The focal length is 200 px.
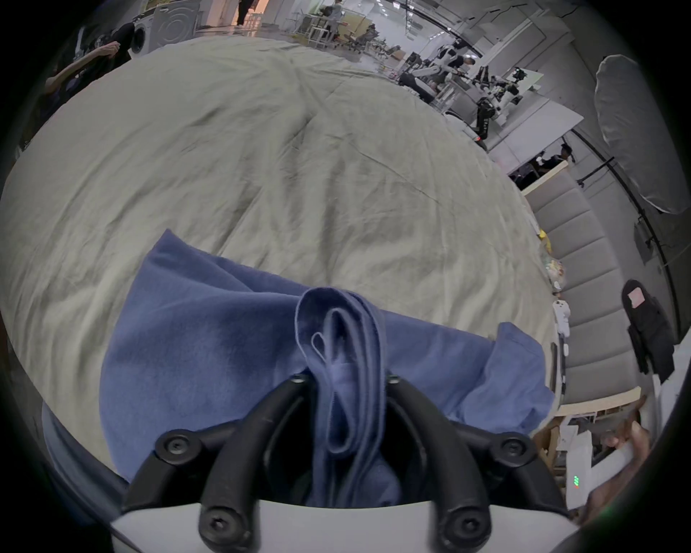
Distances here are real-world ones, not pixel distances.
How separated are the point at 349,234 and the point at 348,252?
17 mm

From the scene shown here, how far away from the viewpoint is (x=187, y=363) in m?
0.086

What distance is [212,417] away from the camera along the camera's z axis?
0.080 meters

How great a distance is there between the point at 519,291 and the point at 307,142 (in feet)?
1.478

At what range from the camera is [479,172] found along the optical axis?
47.8cm

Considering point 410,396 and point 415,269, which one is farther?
point 415,269

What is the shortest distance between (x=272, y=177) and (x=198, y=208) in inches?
2.67

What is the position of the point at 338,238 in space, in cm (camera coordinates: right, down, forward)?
(-0.6, -3.1, 16.4)

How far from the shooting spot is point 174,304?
3.59 inches

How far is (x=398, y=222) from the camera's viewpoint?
20.5cm

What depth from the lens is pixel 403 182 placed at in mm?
240

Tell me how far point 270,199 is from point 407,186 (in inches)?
6.97

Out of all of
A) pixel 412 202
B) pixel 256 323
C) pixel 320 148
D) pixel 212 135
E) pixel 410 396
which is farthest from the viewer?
pixel 412 202

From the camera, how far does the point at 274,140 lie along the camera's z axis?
0.568 ft

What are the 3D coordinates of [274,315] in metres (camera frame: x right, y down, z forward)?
(-0.042, 0.022, 0.113)

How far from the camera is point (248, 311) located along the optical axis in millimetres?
107

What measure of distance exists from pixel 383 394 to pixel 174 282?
0.132 metres

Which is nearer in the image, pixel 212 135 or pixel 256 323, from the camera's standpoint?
pixel 256 323

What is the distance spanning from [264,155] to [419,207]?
185mm

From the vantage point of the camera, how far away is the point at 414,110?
45.5cm

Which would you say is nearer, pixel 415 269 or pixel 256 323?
pixel 256 323

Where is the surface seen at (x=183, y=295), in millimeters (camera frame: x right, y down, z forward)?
(-97, 11, 97)

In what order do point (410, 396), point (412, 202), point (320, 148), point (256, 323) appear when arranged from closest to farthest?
point (410, 396) < point (256, 323) < point (320, 148) < point (412, 202)
